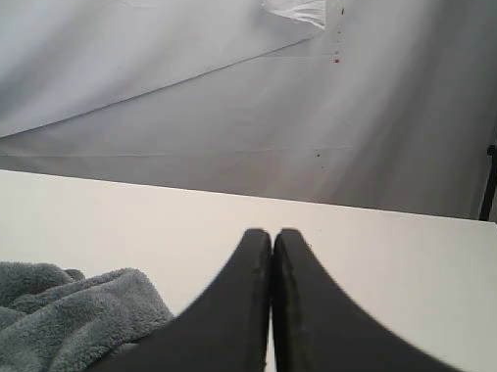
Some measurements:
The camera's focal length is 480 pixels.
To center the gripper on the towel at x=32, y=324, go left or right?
Left, that's it.

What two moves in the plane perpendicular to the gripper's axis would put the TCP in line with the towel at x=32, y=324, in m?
Shift 0.16 m to the left and 0.15 m down.

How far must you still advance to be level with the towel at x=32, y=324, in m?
I'd say 0.18 m.

